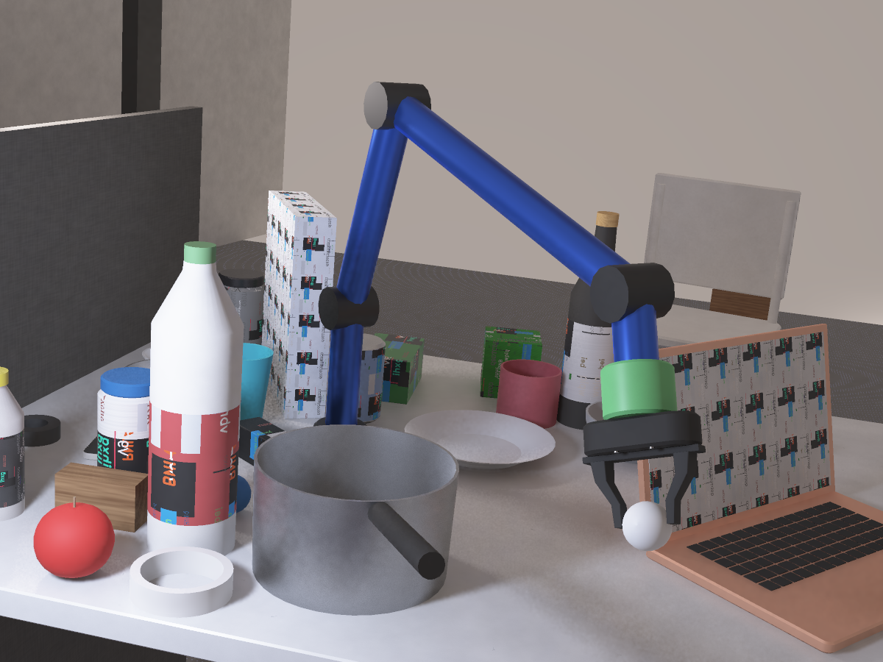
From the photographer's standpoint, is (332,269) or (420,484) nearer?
(420,484)

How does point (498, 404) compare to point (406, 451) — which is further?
point (498, 404)

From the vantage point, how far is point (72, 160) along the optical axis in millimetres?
1556

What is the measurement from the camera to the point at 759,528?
1312 millimetres

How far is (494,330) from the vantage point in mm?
1762

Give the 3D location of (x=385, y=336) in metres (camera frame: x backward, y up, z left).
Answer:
(-1.770, -0.008, 0.086)

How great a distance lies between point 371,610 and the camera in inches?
42.33

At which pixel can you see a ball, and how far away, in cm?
(646, 526), 98.8 cm

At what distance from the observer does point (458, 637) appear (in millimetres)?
1051

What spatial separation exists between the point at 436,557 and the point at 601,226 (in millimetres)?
790

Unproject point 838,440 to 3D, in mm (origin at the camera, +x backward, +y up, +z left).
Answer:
(-1675, -157, -572)

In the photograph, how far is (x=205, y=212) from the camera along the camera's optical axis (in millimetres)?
5886

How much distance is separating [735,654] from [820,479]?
1.406ft

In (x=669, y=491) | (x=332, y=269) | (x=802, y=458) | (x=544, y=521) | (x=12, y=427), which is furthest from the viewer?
(x=332, y=269)

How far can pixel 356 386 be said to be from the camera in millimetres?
1440

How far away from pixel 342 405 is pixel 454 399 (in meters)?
0.307

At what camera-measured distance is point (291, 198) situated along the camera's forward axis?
162.6 centimetres

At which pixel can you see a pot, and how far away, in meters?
(346, 535), 1.049 meters

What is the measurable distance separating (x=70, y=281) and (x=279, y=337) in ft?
0.970
